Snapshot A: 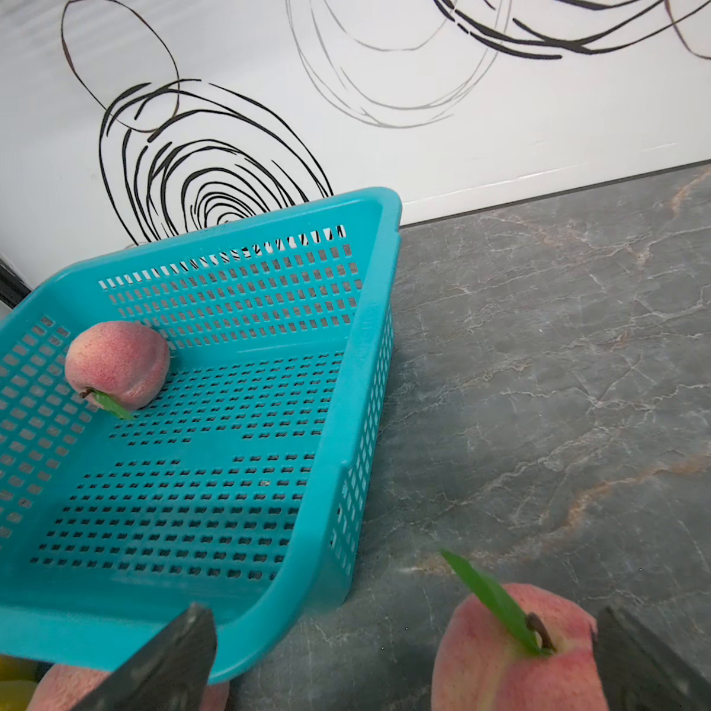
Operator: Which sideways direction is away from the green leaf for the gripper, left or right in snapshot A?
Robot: left
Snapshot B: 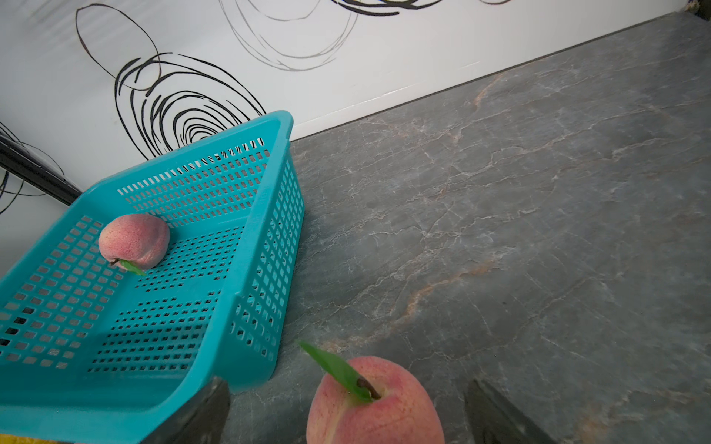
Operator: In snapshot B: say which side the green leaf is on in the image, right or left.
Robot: left
